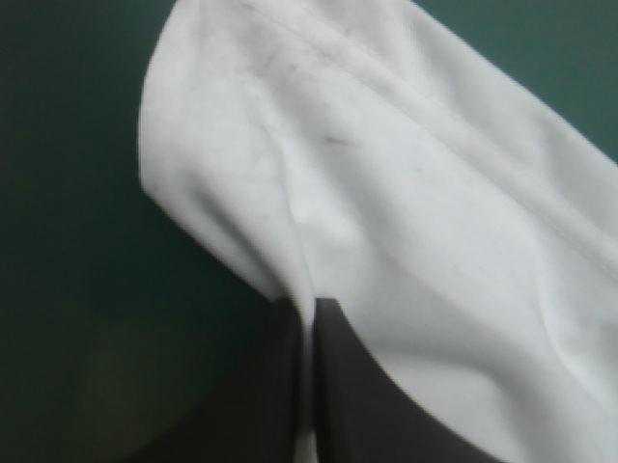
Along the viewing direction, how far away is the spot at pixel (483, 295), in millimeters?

121mm, roughly.

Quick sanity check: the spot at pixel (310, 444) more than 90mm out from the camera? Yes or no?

Yes.

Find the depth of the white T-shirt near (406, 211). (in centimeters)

Depth: 12.0cm.

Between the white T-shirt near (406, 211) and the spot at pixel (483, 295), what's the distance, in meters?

Around 0.029m, point to point.

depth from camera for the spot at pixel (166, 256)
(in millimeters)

Depth: 125mm.

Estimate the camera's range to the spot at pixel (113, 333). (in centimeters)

12.7cm, roughly.

